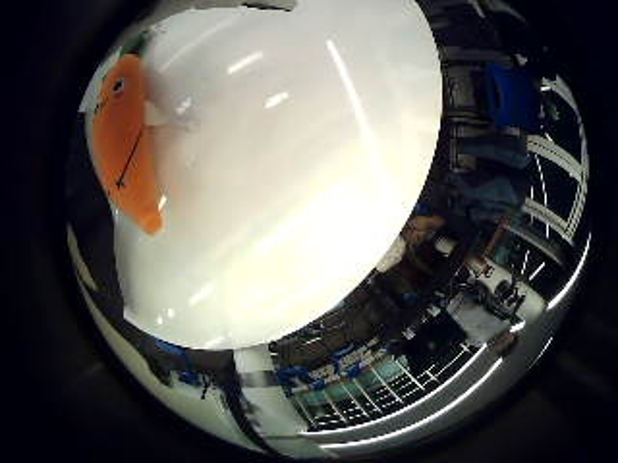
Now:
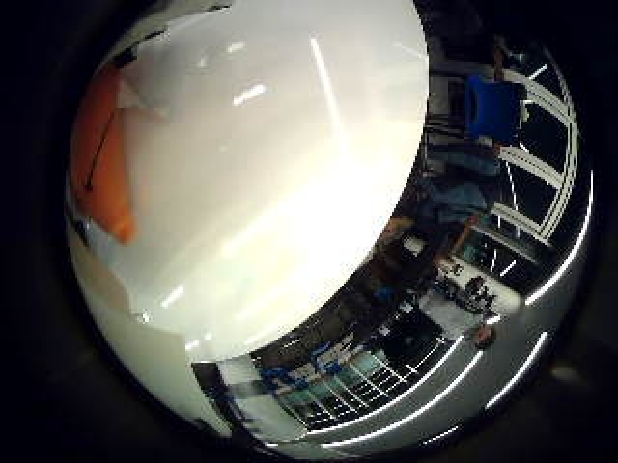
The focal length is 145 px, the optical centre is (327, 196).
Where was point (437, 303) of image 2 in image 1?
[466, 307]
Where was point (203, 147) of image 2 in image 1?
[233, 149]
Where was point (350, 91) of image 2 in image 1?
[361, 90]
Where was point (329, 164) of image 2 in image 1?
[346, 160]
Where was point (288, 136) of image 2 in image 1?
[306, 135]
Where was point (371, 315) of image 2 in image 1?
[397, 318]
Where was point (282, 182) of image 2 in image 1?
[303, 177]
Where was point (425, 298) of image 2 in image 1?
[455, 301]
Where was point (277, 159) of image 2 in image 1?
[297, 156]
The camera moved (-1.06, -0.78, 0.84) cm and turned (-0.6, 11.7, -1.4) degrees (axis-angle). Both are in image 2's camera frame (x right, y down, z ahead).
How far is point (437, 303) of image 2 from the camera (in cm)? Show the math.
Same point in image 1: (466, 307)
Lens distortion: too large to triangulate
Depth ~ 76.3 cm
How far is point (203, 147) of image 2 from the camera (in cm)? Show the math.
Same point in image 1: (233, 149)
Lens distortion: too large to triangulate
Depth ~ 7.0 cm
